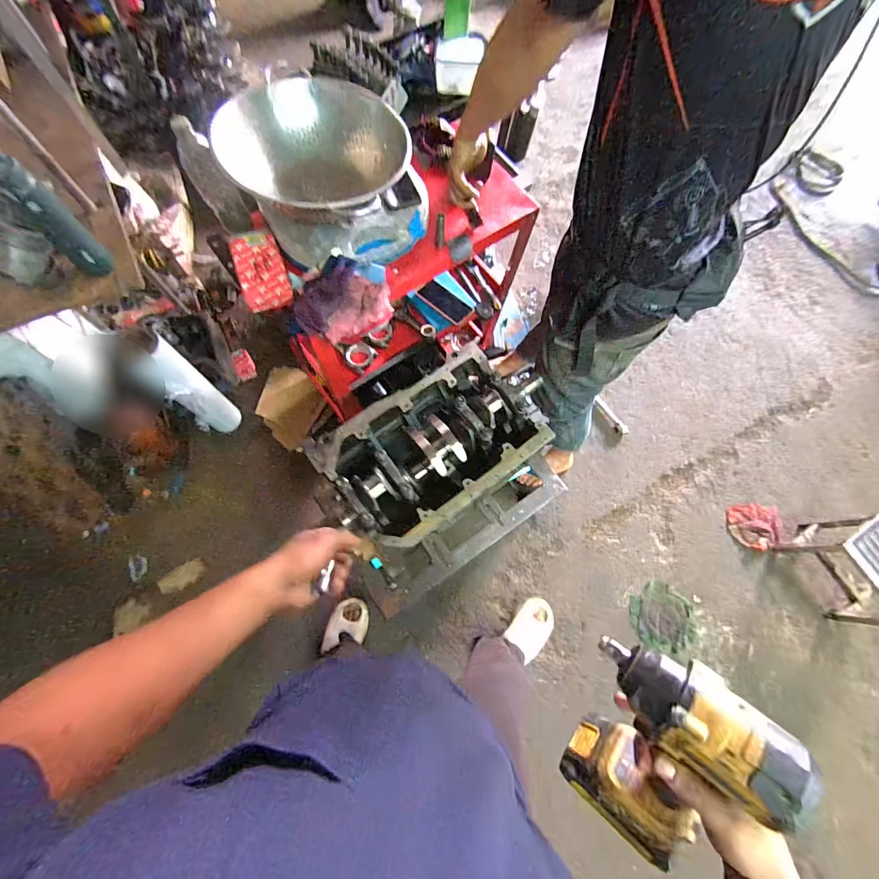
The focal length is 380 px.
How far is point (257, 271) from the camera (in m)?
0.751
